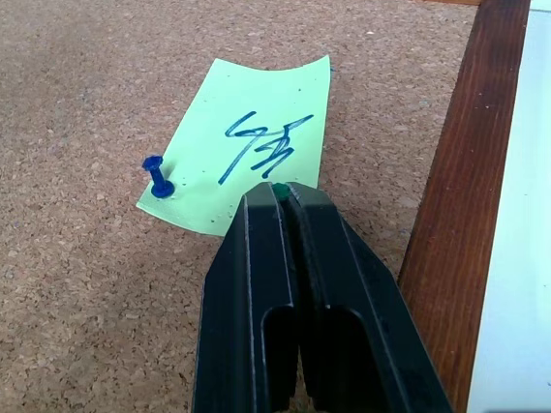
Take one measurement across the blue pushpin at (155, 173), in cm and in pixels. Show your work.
Actual size: about 1.4 cm
Endpoints: (149, 156), (165, 197)
Apparent size = sqrt((165 - 149)^2 + (197 - 156)^2) = 44 px
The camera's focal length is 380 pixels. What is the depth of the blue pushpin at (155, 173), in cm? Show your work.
Distance = focal length * actual size / apparent size = 380 * 1.4 / 44 = 12.1 cm
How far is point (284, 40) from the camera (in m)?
0.173
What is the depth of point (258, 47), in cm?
17.1
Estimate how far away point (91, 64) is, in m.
0.182
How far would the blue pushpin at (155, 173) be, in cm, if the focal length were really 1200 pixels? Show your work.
Distance = focal length * actual size / apparent size = 1200 * 1.4 / 44 = 38.2 cm
